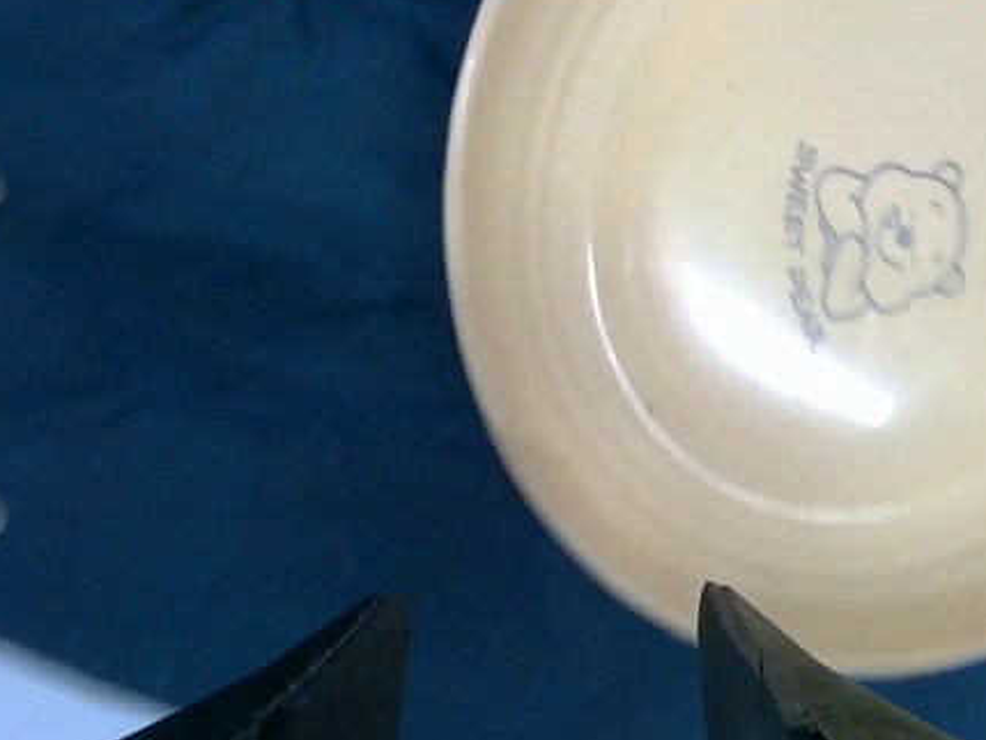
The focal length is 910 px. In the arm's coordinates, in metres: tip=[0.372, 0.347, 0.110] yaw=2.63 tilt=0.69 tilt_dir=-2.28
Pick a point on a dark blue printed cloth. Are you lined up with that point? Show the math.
Dark blue printed cloth: at (182, 350)
Spot straight below the gripper: (518, 517)
Error right in the image ≈ -0.070 m
Error up in the image ≈ 0.040 m
Image right, in the arm's axes = (cos(yaw), sin(yaw)) = (cos(2.63), sin(2.63)) = (-0.872, 0.490)
Image up, in the arm's axes = (-sin(yaw), cos(yaw)) = (-0.490, -0.872)
Move = error right × image right + error up × image up = -0.070 × (-0.872, 0.490) + 0.040 × (-0.490, -0.872) = (0.041, -0.069) m
Target = tip + move = (0.372, 0.347) + (0.041, -0.069) = (0.413, 0.278) m
Distance to move = √(0.041² + (-0.069)²) = 0.080 m
Lined up (within 0.02 m)? 0.080 ≥ 0.02, so no
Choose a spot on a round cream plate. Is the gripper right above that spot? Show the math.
Round cream plate: at (883, 253)
Spot straight below the gripper: (518, 517)
Error right in the image ≈ 0.084 m
Error up in the image ≈ 0.059 m
Image right, in the arm's axes = (cos(yaw), sin(yaw)) = (cos(2.63), sin(2.63)) = (-0.872, 0.490)
Image up, in the arm's axes = (-sin(yaw), cos(yaw)) = (-0.490, -0.872)
Move = error right × image right + error up × image up = 0.084 × (-0.872, 0.490) + 0.059 × (-0.490, -0.872) = (-0.102, -0.010) m
Target = tip + move = (0.372, 0.347) + (-0.102, -0.010) = (0.270, 0.337) m
Distance to move = √((-0.102)² + (-0.010)²) = 0.102 m
Lined up (within 0.02 m)? 0.102 ≥ 0.02, so no
